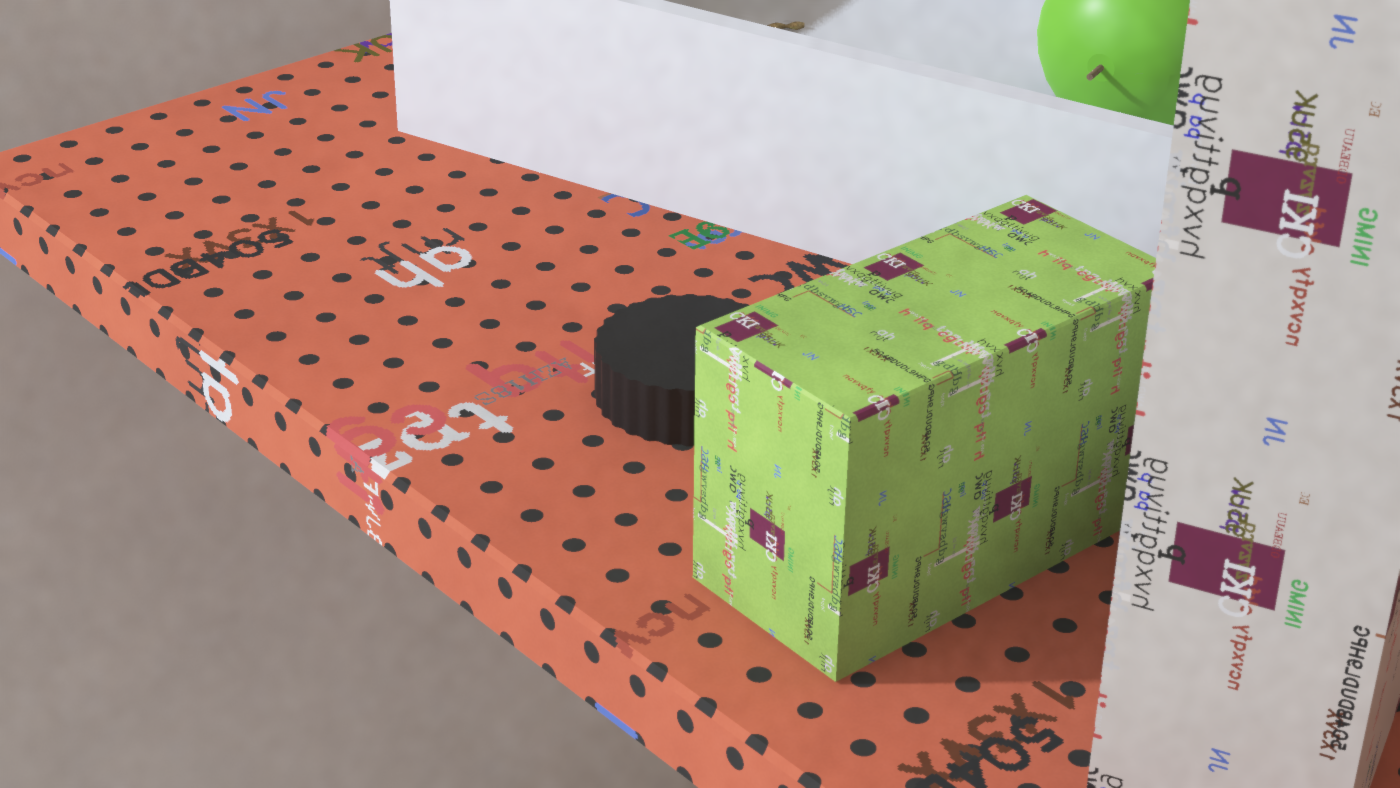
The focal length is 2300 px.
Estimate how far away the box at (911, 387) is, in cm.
62.6
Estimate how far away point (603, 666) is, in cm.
61.6
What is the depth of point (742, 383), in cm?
58.1
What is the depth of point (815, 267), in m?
0.79
